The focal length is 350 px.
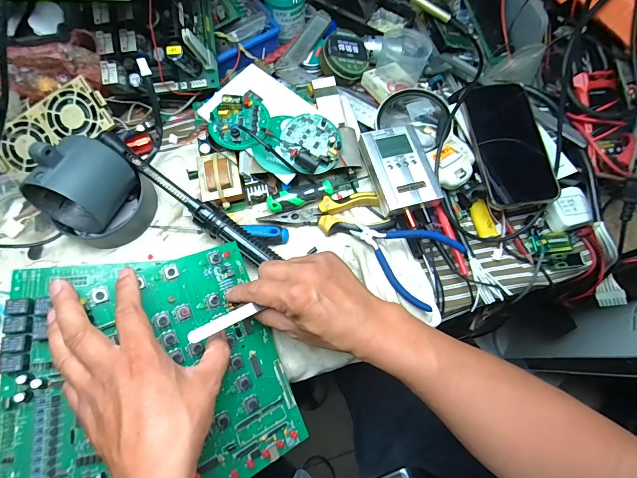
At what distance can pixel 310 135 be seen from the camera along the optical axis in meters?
0.410

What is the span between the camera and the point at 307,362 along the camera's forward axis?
1.264 feet

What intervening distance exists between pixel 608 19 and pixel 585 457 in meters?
0.445

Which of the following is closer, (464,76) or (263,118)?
(263,118)

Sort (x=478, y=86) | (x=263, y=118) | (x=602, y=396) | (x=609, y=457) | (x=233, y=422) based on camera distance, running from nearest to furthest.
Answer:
(x=609, y=457) < (x=233, y=422) < (x=263, y=118) < (x=478, y=86) < (x=602, y=396)

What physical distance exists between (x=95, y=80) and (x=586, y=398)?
3.973 ft

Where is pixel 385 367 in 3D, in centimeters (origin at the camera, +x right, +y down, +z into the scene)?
(6.0, 11.5, 31.5)

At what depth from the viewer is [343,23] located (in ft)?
1.745

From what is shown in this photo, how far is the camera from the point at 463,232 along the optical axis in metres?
0.424

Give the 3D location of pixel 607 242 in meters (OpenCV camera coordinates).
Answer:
(0.331, 0.004, 0.402)

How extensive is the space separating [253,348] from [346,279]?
0.122 m

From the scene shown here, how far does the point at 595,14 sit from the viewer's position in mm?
401

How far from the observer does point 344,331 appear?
1.019ft

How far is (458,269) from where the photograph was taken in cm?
40.3

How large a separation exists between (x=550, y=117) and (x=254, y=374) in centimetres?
45.0

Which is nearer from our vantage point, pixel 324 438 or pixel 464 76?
pixel 464 76

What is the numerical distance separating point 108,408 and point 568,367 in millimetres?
923

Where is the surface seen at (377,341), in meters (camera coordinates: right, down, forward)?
(0.053, 0.091, 0.311)

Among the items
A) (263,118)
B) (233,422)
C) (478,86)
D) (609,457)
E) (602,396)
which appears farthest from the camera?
(602,396)

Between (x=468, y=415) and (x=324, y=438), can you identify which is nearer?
(x=468, y=415)

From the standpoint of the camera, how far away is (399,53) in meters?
0.485

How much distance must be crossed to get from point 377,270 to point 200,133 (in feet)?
0.875

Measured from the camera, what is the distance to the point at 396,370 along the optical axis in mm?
312
